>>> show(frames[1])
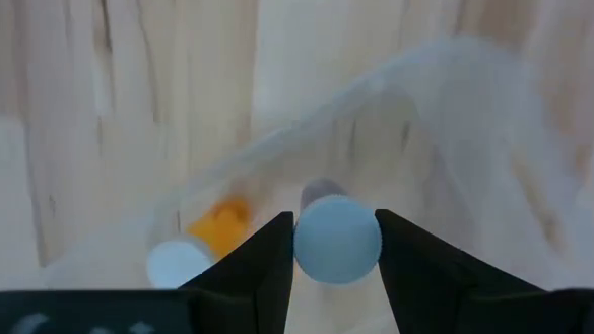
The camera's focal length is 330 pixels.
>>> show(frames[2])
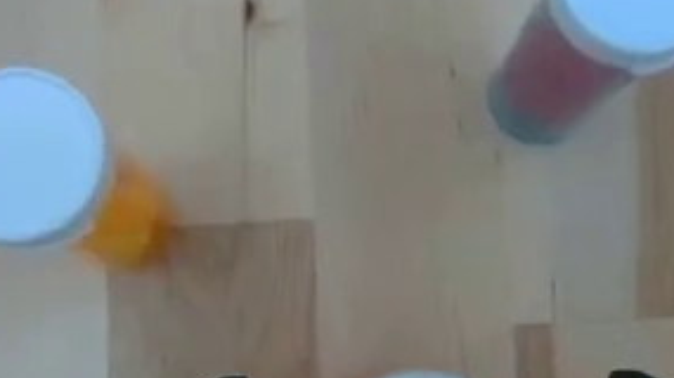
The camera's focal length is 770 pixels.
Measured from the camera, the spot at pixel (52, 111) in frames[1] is 18.6 centimetres away.
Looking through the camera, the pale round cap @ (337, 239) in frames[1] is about 9.2 centimetres away.
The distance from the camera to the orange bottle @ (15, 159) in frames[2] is 10.9 centimetres.
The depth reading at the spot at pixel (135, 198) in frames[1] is 19.3 centimetres.
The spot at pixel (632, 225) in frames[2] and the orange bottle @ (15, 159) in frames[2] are 13.0 centimetres apart.
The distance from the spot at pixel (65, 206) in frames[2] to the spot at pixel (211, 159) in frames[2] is 6.7 centimetres.
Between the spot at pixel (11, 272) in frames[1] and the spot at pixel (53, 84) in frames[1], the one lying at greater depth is the spot at pixel (11, 272) in frames[1].
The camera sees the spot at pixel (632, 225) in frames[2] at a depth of 17.3 centimetres.
